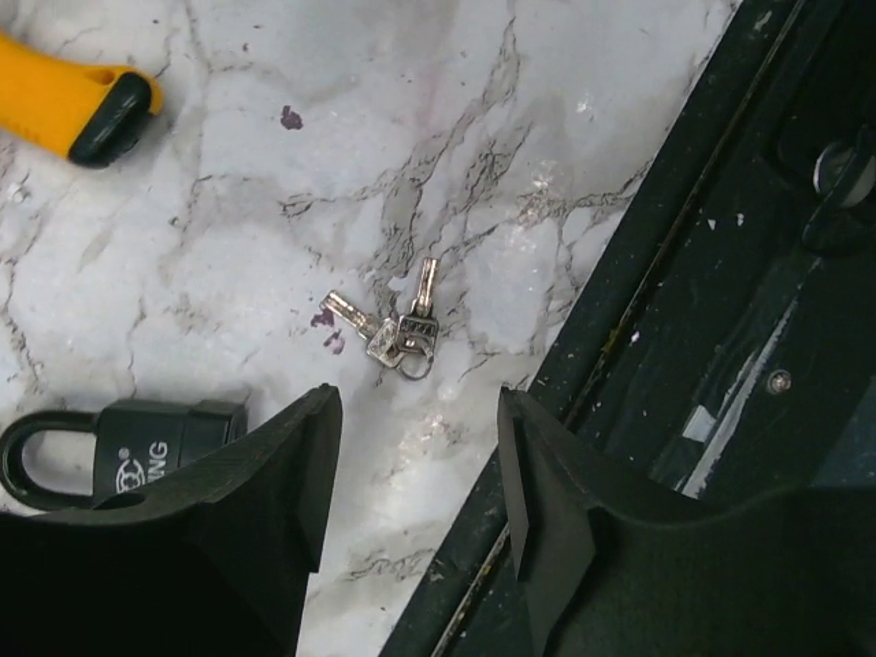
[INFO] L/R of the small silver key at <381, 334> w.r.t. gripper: left
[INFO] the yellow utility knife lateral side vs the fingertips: left
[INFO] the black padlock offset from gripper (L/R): left: 0.102 metres
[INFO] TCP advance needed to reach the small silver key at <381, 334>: 0.064 metres
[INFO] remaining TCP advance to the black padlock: 0.015 metres
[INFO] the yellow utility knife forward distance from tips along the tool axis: 0.089 metres
